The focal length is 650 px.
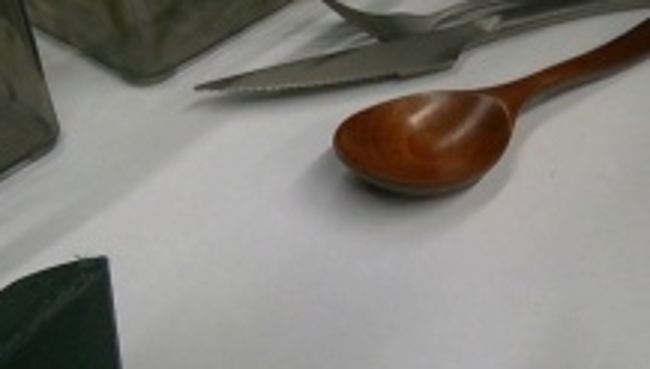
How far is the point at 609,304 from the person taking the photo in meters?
0.17

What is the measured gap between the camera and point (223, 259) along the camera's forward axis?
179 mm

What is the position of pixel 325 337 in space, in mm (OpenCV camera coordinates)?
(0, 39, 162)

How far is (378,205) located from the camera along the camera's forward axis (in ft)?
0.65

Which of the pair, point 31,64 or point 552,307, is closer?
point 552,307

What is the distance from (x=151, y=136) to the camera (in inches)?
8.48

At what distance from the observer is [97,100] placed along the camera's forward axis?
0.23 meters

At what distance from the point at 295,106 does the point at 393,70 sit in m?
0.04

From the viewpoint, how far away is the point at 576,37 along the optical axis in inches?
10.80

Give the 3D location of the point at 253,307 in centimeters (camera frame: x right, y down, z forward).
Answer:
(-1.8, 3.2, 16.8)

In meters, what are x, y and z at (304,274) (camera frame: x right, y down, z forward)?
(-0.005, 0.025, 0.176)

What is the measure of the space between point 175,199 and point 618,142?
0.498 feet

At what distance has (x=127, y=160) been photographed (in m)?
0.21

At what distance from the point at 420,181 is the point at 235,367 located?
0.247 ft

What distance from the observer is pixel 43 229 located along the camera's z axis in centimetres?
18.4

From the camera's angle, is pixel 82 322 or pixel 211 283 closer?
pixel 82 322

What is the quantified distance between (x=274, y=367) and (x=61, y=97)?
12.7 centimetres

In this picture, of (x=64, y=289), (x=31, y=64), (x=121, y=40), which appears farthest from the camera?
(x=121, y=40)

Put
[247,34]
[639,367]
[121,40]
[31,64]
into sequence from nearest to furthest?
[639,367], [31,64], [121,40], [247,34]

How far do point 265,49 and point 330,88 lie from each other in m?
0.03

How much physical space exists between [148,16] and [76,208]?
69 mm

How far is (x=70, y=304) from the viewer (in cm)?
7.1

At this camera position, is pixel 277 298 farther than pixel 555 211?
No
